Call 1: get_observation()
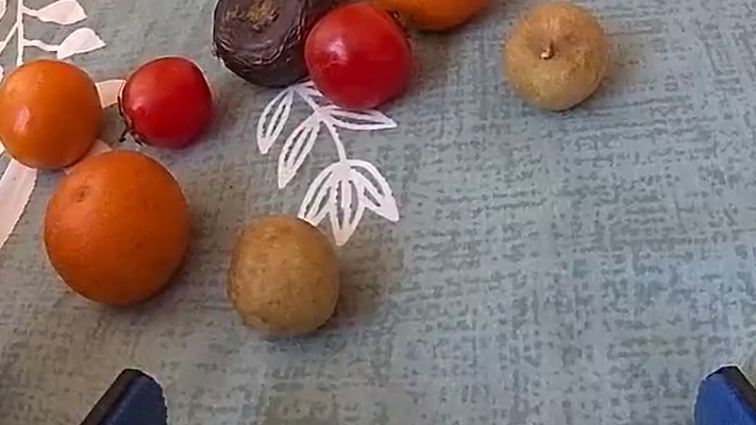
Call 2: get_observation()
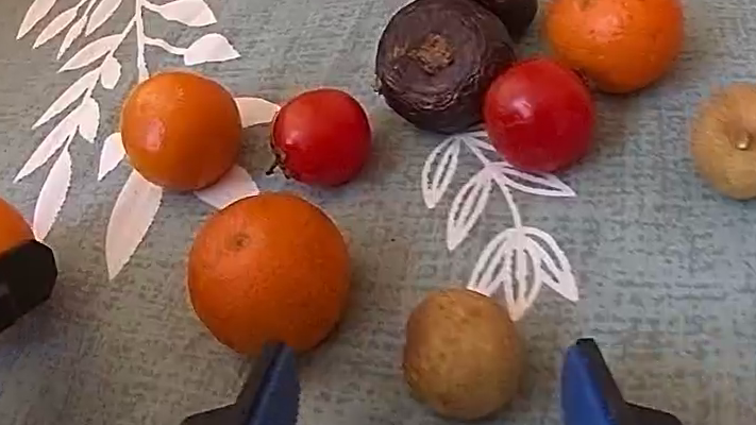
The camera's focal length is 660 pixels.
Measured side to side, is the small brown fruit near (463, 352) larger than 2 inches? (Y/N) N.
